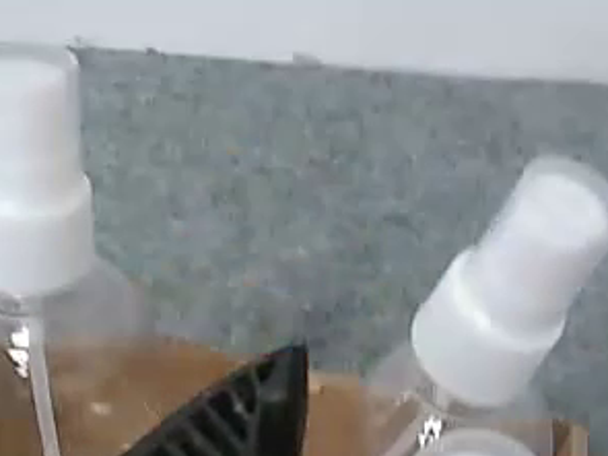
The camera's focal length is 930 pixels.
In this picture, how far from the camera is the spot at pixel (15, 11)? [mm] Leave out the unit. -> 472
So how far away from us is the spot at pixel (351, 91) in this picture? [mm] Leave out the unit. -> 432
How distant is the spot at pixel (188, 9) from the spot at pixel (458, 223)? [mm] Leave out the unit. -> 179
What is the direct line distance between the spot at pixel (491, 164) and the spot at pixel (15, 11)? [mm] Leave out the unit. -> 247
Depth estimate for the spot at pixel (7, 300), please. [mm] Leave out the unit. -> 206
